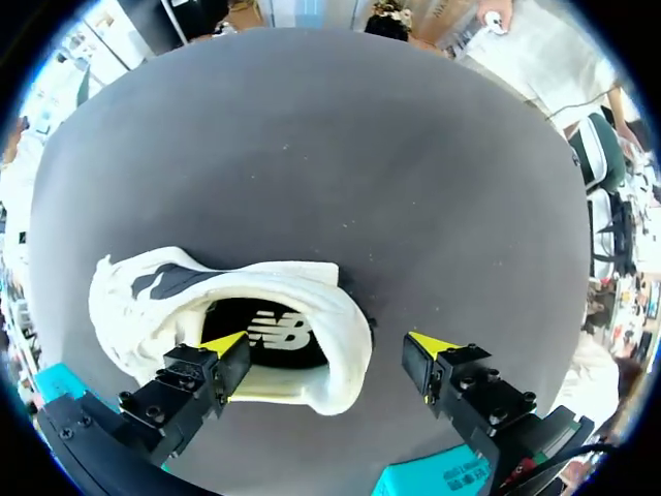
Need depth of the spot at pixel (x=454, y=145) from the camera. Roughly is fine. Roughly 20 centimetres.
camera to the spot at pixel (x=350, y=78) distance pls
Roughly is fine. Roughly 19 centimetres.
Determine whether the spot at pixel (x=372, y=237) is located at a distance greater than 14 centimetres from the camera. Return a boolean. True
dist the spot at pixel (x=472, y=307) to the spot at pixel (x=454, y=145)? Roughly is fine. Roughly 19 centimetres.
